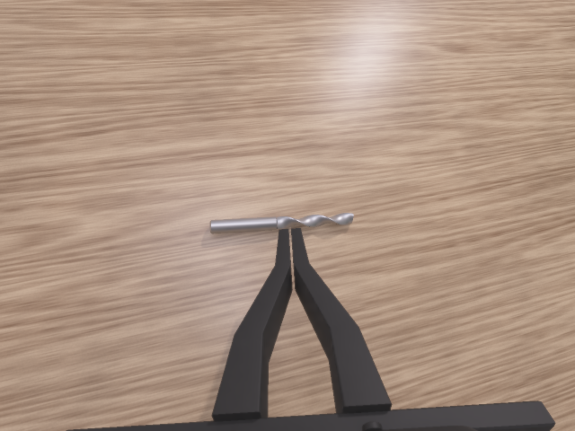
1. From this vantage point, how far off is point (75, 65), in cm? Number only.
19.7
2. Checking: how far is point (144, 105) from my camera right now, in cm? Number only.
19.6
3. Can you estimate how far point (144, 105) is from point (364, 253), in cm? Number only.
16.5
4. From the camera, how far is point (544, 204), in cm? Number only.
21.8
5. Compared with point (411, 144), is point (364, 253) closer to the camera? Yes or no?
Yes
